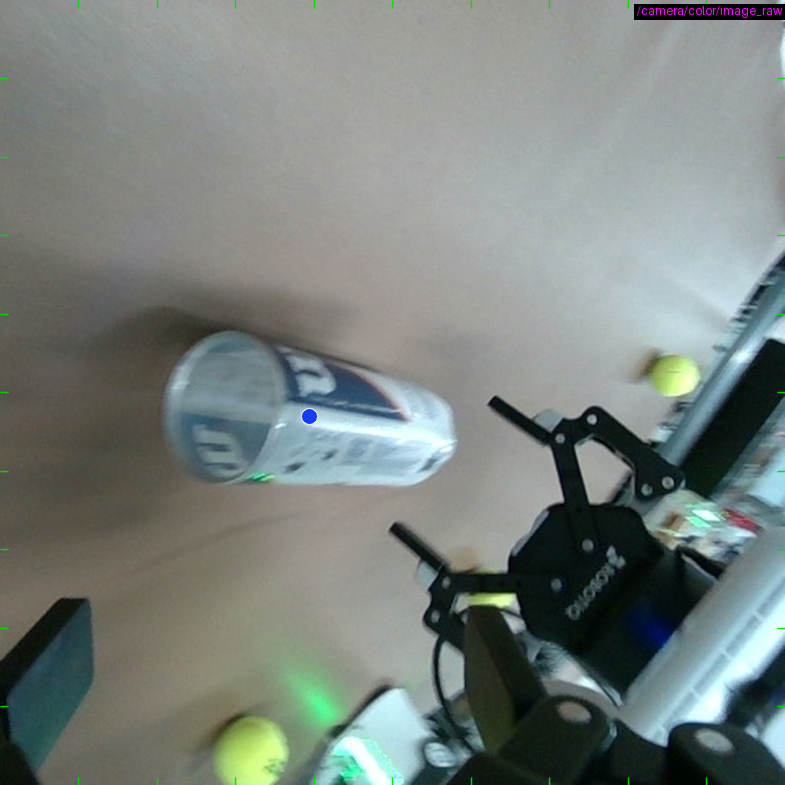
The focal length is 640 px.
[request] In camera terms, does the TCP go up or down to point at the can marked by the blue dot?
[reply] It has to go up to point at the can marked by the blue dot.
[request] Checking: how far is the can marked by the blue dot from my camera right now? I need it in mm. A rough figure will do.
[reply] Approximately 293 millimetres.
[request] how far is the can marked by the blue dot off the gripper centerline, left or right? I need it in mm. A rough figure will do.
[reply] I'd say 6 millimetres right.
